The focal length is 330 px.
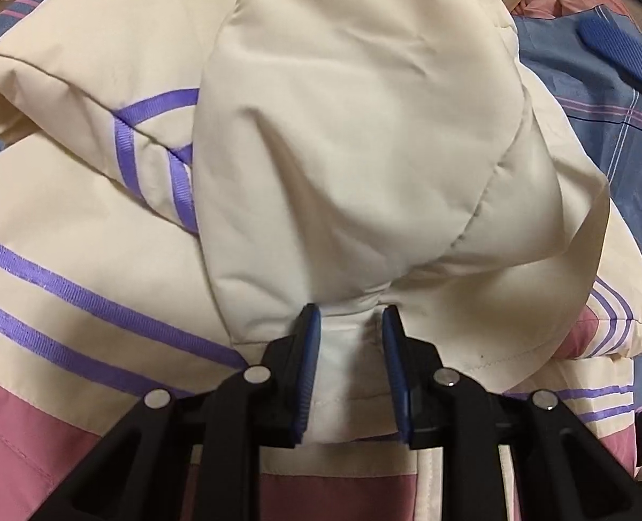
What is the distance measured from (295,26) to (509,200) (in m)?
0.093

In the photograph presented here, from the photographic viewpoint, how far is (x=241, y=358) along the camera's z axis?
4.31 inches

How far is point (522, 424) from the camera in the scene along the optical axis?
6.3 centimetres

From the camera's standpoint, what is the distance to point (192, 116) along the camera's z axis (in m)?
0.107

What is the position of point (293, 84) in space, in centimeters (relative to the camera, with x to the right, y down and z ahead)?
(-1.0, -5.5, 9.2)

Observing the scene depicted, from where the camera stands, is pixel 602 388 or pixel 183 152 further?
pixel 602 388

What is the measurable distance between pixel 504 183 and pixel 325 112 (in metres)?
0.061

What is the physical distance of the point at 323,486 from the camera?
0.301 ft

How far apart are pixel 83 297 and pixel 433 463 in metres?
0.139

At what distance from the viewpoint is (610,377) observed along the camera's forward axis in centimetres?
18.0

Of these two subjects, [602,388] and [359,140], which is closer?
[359,140]

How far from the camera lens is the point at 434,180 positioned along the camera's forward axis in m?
0.092

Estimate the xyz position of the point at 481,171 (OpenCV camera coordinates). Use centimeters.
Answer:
(4.8, -2.6, 8.9)

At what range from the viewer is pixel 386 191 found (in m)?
0.094

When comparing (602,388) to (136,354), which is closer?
(136,354)

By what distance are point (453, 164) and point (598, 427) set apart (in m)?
0.224

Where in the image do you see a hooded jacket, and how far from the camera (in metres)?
(81, 240), 0.091 metres

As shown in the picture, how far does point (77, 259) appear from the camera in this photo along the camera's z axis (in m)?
0.088
